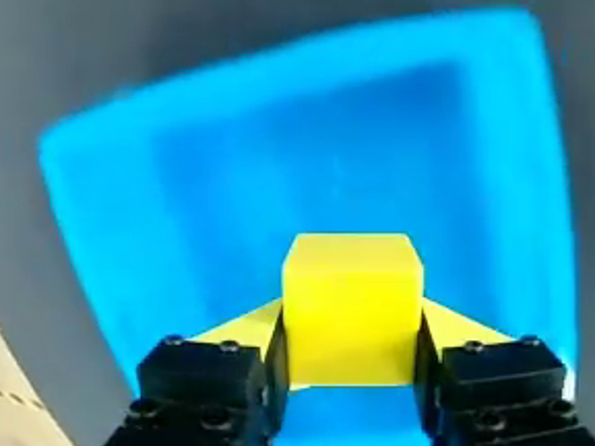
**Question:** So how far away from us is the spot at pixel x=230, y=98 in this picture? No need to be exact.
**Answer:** Approximately 120 mm.

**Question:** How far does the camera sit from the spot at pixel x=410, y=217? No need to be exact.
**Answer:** Approximately 191 mm.

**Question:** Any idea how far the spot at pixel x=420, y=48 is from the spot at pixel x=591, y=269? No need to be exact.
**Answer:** Approximately 160 mm.

